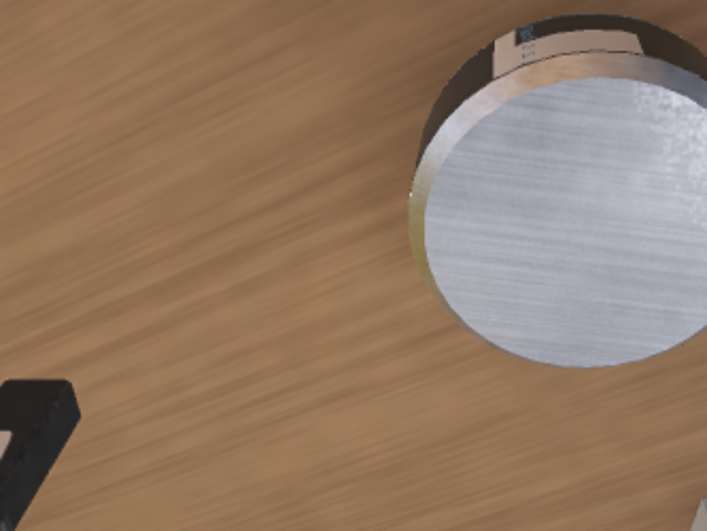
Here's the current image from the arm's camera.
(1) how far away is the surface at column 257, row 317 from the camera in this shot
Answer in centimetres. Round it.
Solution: Approx. 27 centimetres
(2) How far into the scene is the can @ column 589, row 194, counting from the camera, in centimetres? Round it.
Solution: Approx. 19 centimetres
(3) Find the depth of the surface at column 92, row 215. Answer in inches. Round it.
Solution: Approx. 10 inches
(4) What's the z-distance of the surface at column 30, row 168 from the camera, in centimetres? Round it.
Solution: Approx. 25 centimetres
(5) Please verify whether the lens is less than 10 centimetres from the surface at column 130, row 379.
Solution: No
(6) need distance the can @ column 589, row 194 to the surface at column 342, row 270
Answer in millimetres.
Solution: Approx. 86 millimetres
